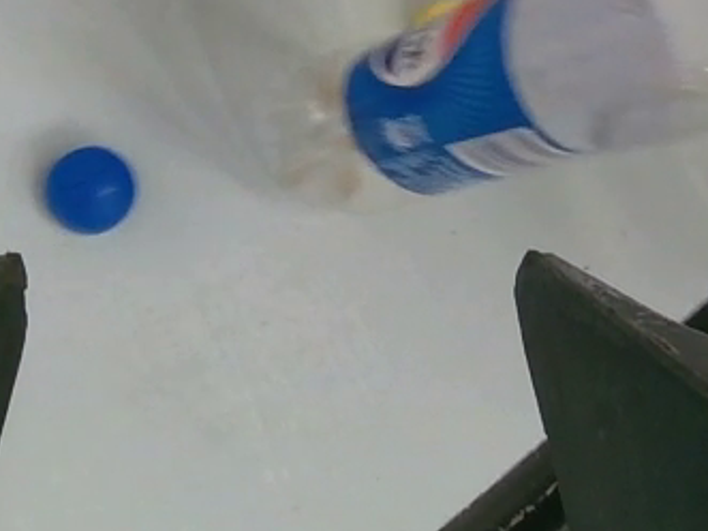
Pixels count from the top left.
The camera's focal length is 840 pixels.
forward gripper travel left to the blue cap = 4 inches.
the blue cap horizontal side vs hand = Left.
